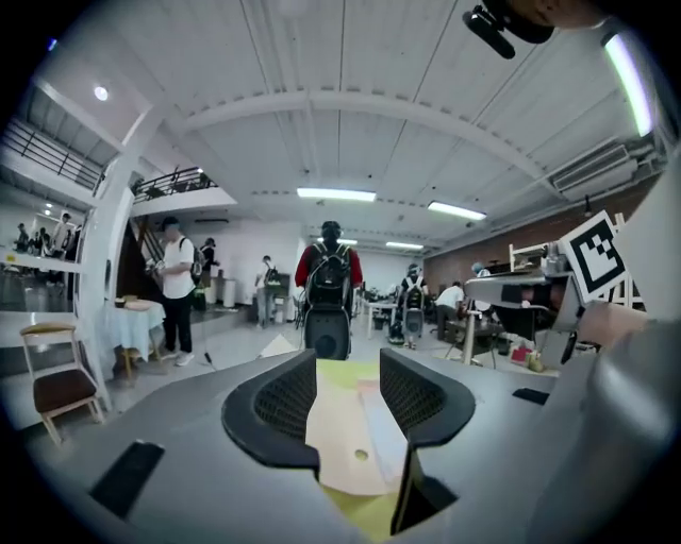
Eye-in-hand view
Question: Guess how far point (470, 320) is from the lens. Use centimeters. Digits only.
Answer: 55.5

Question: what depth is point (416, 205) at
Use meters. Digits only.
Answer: 3.221

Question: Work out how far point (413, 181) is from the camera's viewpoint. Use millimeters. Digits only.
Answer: 2443

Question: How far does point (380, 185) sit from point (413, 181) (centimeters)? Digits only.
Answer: 58.3

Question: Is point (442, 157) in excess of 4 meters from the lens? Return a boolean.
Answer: false

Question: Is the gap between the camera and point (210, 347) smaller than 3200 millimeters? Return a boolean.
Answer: true

